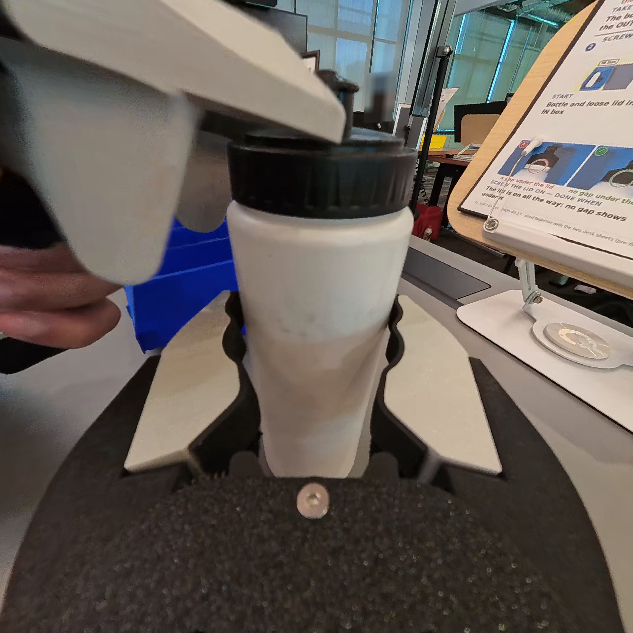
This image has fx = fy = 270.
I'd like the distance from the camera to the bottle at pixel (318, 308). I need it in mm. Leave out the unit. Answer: 92
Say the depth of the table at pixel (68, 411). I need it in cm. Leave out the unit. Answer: 23.2
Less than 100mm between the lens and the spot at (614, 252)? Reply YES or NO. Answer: NO
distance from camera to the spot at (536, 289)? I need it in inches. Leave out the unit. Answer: 13.9
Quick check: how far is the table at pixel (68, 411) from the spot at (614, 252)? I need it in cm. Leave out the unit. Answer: 46.7
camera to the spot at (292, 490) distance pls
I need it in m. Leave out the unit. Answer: 0.051
